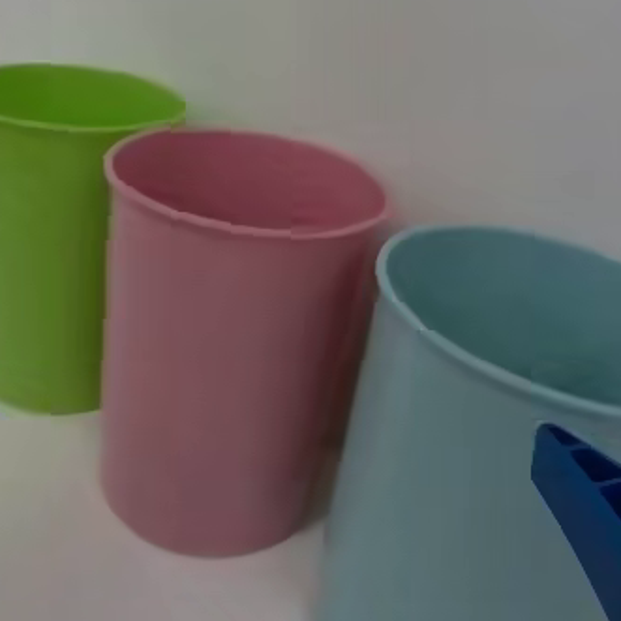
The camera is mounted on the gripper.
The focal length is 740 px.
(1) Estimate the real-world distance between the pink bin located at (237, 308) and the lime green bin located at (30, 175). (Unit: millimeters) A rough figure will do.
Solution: about 174 mm
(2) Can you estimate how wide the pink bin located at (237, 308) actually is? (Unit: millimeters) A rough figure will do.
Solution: about 149 mm
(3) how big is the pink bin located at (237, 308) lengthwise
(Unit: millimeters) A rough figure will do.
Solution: about 265 mm
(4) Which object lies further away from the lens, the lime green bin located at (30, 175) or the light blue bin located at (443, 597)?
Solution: the lime green bin
